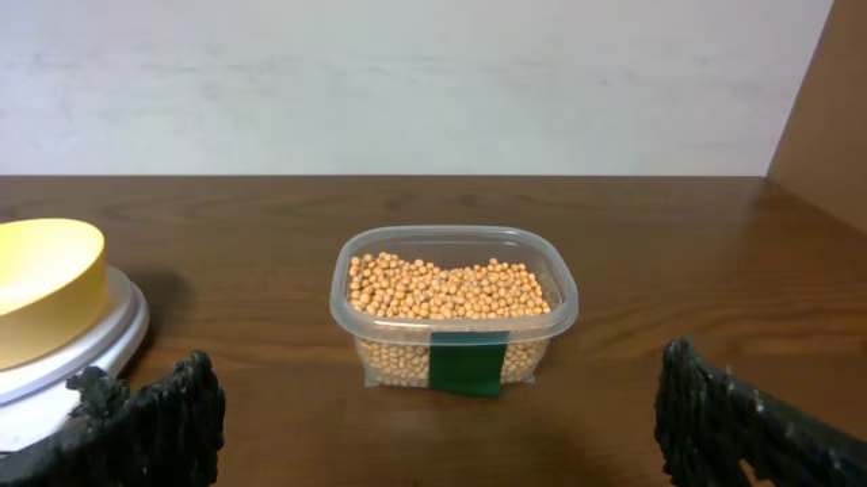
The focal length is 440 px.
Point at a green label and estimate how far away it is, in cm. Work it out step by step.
Location: (465, 364)
Edge pixels: (430, 364), (501, 364)
Apparent size = 501 - 430 = 71 px
Real size ~ 4.4 cm
Depth = focal length * real size / apparent size = 440 * 4.4 / 71 = 27.3 cm
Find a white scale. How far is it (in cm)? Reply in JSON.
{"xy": [37, 399], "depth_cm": 25.8}
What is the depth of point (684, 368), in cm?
8.2
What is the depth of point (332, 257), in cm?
43.6
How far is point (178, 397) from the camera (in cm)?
8.3
